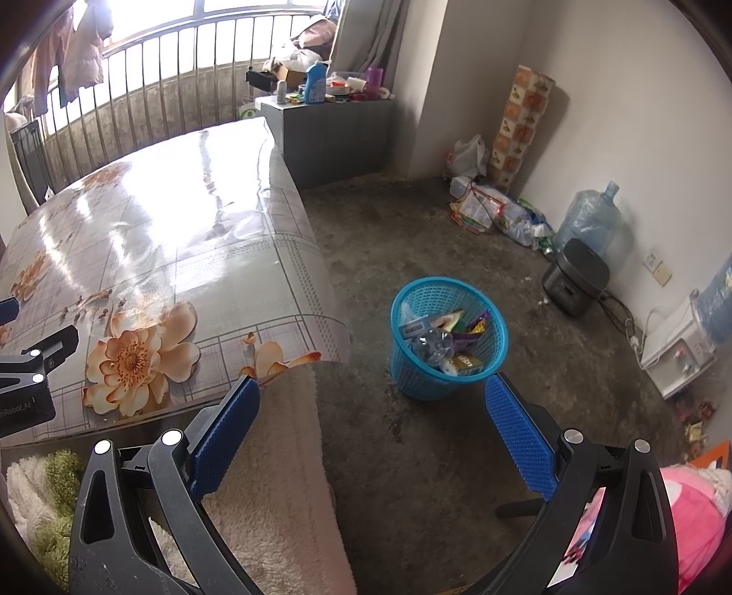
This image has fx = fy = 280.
Need depth of the bare concrete floor at x=411, y=458 from the camera.
Answer: 0.547 m.
Which would the camera see as farther away: pixel x=229, y=223 or the small box at x=466, y=364?
Answer: The small box at x=466, y=364.
Pixel x=539, y=196 closer than pixel x=369, y=284?
Answer: No.
